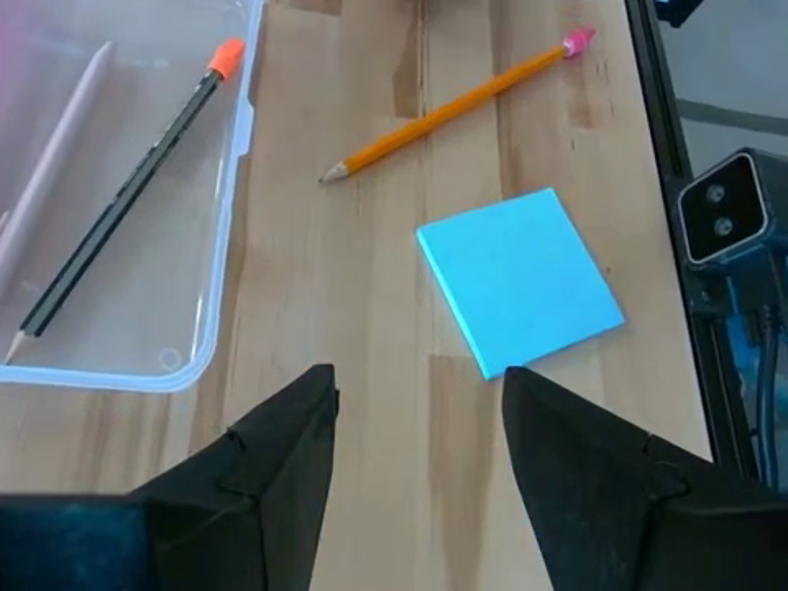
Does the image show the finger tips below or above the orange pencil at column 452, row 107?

below

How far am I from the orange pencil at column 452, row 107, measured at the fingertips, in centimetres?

20.3

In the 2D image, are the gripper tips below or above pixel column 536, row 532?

above

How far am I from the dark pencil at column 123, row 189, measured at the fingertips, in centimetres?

17.5

